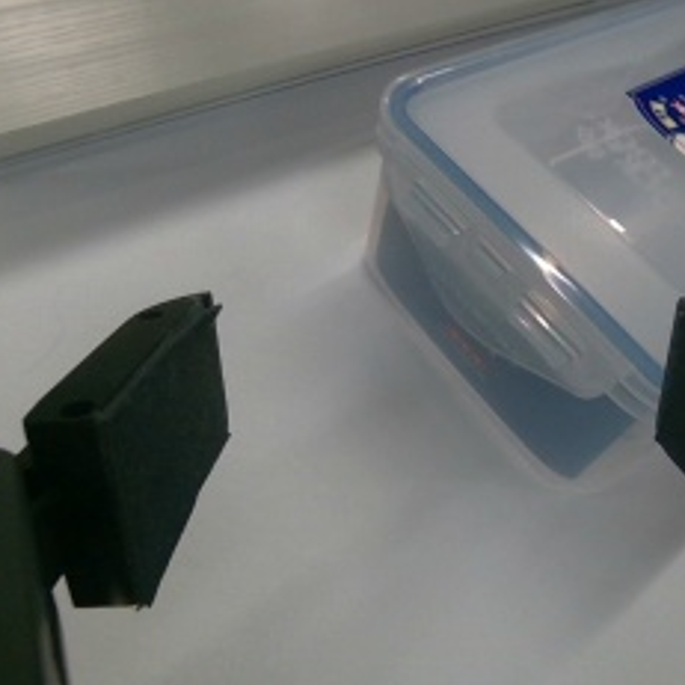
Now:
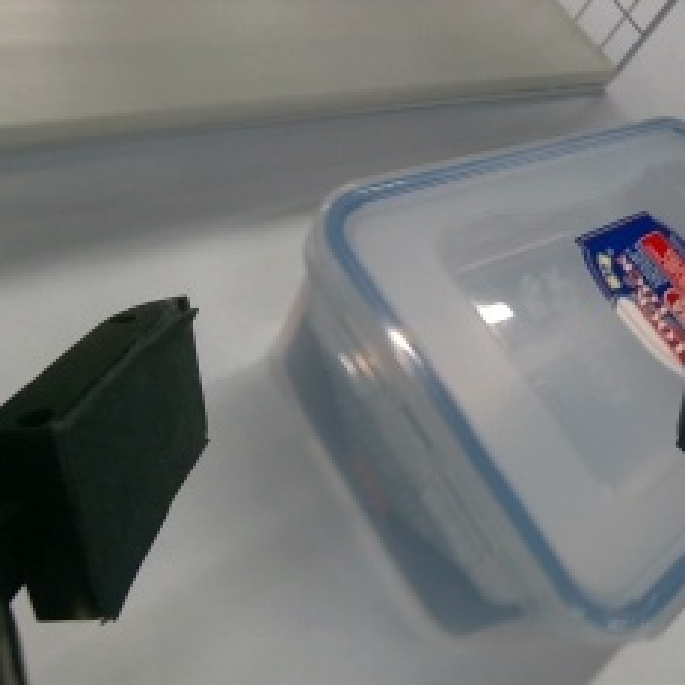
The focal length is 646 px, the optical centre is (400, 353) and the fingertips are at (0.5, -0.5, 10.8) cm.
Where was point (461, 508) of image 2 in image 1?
[544, 320]
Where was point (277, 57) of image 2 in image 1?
[330, 14]
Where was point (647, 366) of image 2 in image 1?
out of view
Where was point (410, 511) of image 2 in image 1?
[505, 347]
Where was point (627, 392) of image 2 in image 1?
out of view
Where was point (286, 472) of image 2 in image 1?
[389, 355]
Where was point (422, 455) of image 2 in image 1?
[503, 281]
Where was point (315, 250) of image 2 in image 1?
[383, 131]
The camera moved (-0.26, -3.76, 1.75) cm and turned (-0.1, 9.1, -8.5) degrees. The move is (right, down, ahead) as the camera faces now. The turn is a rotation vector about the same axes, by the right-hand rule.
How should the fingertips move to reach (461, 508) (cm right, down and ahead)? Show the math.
In image 1: (544, 320)
Lens distortion: small
With the camera's turn undone = (544, 320) rotated by (0.1, -9.1, 8.5) degrees = (443, 333)
Parallax in y = 333 - 508 = -175 px
Pixels from centre = 333 - 353 = -20 px
Depth = (focal length * move down - pixels from centre * move ahead) / parallax = (646 * (-3.76) - (-20) * 1.75) / (-175) = (-2428.96 - (-35)) / (-175) = -2393.96 / (-175) = 13.7 cm
Right of the camera = (x - centre x) * depth / focal length = (461 - 400) * 13.7 / 646 = 1.3 cm
Down from the camera = (y - centre y) * depth / focal length = (508 - 353) * 13.7 / 646 = 3.3 cm
Offset = (right, down, depth) - fingertips = (1.3, 3.3, 13.7) - (0.5, -0.5, 10.8) = (0.8, 3.8, 2.9) cm
Between the fingers? no
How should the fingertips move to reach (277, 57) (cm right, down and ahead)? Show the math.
In image 1: (330, 14)
Lens distortion: small
With the camera's turn undone = (330, 14) rotated by (0.1, -9.1, 8.5) degrees = (277, -10)
Parallax in y = -10 - 57 = -67 px
Pixels from centre = -10 - 353 = -363 px
Depth = (focal length * move down - pixels from centre * move ahead) / parallax = (646 * (-3.76) - (-363) * 1.75) / (-67) = (-2428.96 - (-635.25)) / (-67) = -1793.71 / (-67) = 26.8 cm
Right of the camera = (x - centre x) * depth / focal length = (277 - 400) * 26.8 / 646 = -5.1 cm
Down from the camera = (y - centre y) * depth / focal length = (57 - 353) * 26.8 / 646 = -12.3 cm
Offset = (right, down, depth) - fingertips = (-5.1, -12.3, 26.8) - (0.5, -0.5, 10.8) = (-5.6, -11.8, 16.0) cm
Between the fingers? no
